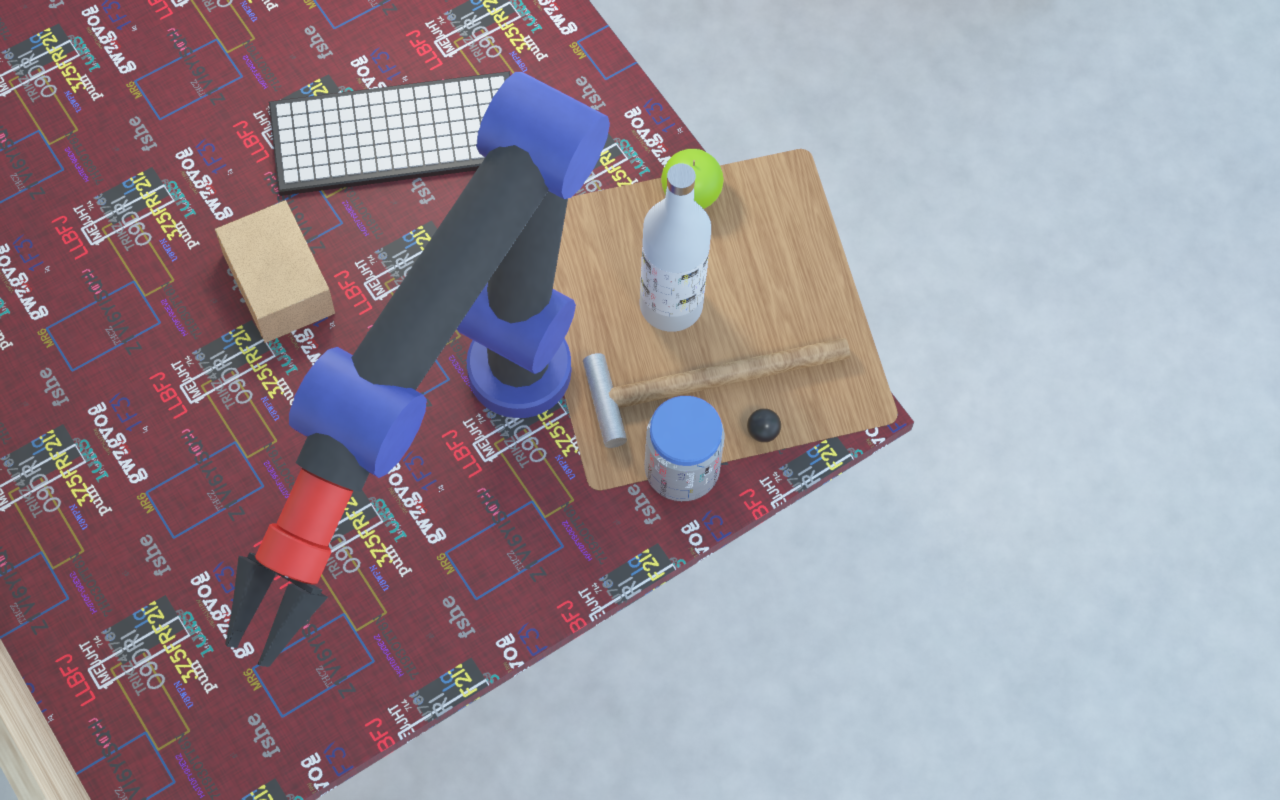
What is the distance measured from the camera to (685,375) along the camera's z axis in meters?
2.476

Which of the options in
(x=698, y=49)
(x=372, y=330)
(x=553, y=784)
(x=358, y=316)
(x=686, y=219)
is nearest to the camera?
(x=372, y=330)

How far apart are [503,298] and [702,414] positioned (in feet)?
0.847

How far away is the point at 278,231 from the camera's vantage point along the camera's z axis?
2499 mm

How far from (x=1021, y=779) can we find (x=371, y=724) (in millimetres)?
1205

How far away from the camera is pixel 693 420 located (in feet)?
7.718

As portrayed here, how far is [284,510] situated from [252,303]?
0.451 meters

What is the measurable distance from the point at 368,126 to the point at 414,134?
0.058 metres

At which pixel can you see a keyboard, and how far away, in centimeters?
(380, 133), 261.1 centimeters

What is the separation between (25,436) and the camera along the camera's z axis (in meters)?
2.454

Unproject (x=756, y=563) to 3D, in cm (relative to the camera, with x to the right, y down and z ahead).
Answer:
(17.9, 25.2, 327.4)

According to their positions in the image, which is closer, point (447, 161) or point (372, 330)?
point (372, 330)

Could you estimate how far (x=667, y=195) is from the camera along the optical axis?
2.295 m

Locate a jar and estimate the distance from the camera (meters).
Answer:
(684, 448), 2.338 meters

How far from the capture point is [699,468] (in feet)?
7.711

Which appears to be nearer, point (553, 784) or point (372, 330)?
point (372, 330)

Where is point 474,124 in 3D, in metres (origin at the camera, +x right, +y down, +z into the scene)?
(-0.204, -0.339, 2.619)

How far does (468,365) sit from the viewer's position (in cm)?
246.6

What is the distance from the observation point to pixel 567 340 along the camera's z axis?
2518 mm
